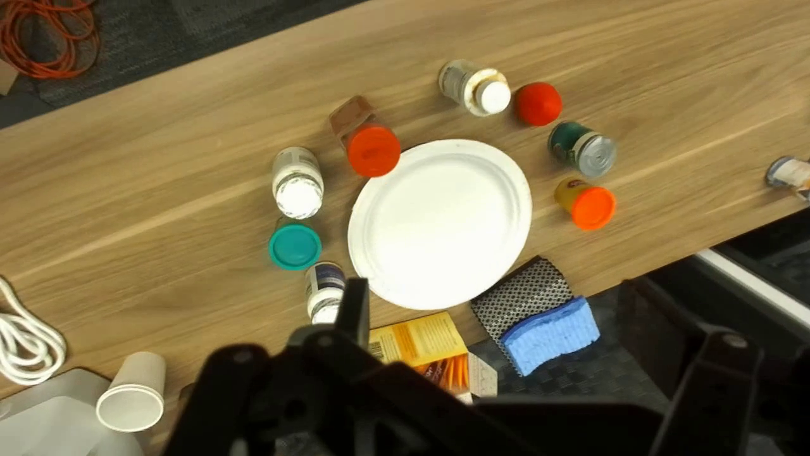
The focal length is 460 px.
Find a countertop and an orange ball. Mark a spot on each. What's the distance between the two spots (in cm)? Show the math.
Countertop: pixel (157, 158), depth ≈ 44.3 cm
Orange ball: pixel (539, 104), depth ≈ 46.5 cm
Offset in the image plane ≈ 37.5 cm
Depth offset = 46.5 - 44.3 = 2.2 cm
Distance = √(offset in the image plane² + depth offset²) = √(37.5² + 2.2²) = 37.6 cm
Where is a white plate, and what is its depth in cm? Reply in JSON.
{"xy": [443, 228], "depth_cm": 55.0}
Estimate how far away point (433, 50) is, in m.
0.46
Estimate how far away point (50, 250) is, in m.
0.46
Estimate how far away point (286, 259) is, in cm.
46.5
